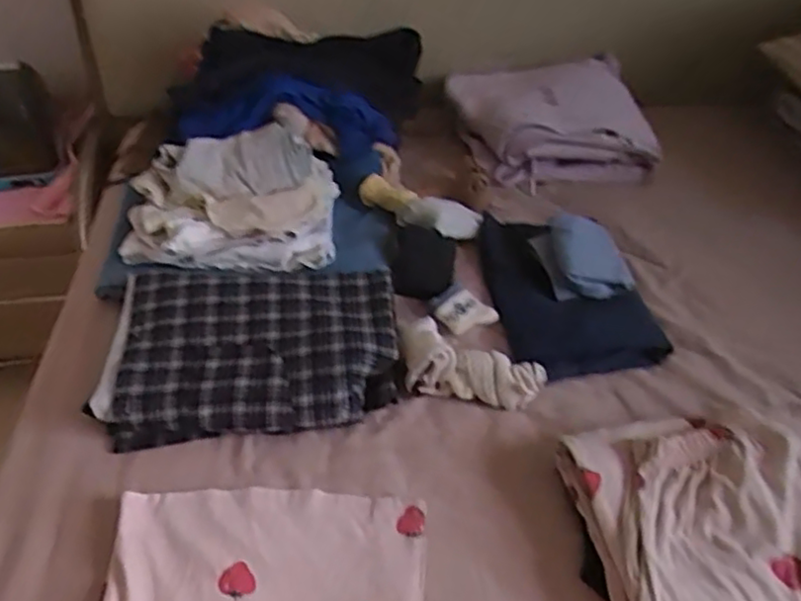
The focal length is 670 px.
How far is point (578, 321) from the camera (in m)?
0.840
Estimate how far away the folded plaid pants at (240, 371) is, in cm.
74.0
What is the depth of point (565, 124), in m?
1.068
